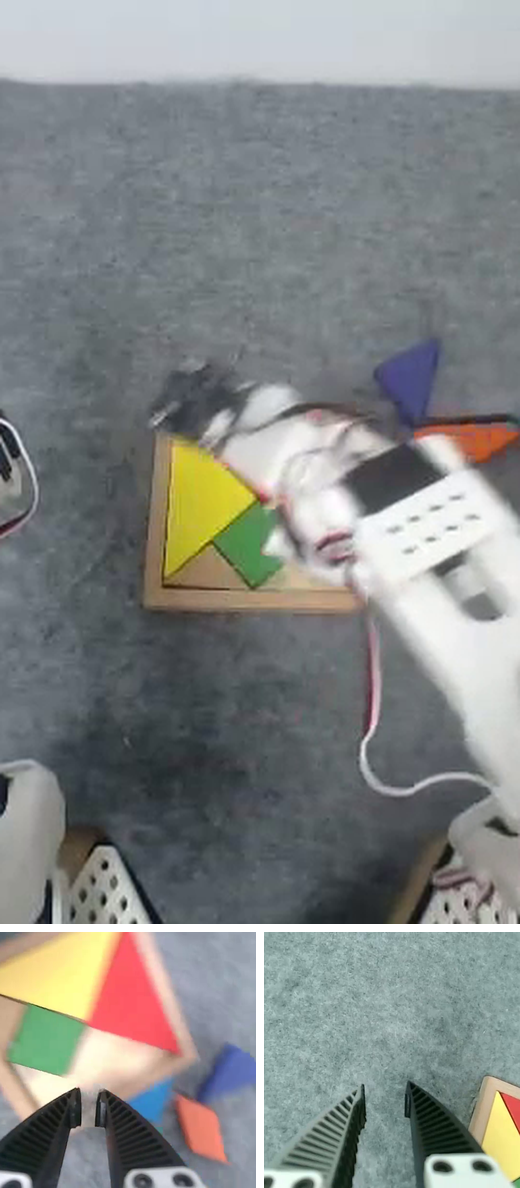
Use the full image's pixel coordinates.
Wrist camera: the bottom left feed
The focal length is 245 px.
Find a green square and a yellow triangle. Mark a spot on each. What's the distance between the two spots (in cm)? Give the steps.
Green square: at (44, 1038), depth ≈ 14.7 cm
Yellow triangle: at (54, 975), depth ≈ 14.2 cm
Gap in the image plane ≈ 3.7 cm
Depth gap = 14.7 - 14.2 = 0.5 cm
Total distance = sqrt(gap in the image plane^2 + depth gap^2) = sqrt(3.7^2 + 0.5^2) = 3.7 cm
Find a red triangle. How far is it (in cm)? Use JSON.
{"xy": [133, 1008], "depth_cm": 15.5}
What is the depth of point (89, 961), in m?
0.145
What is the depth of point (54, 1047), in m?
0.149
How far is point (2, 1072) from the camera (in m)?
0.146
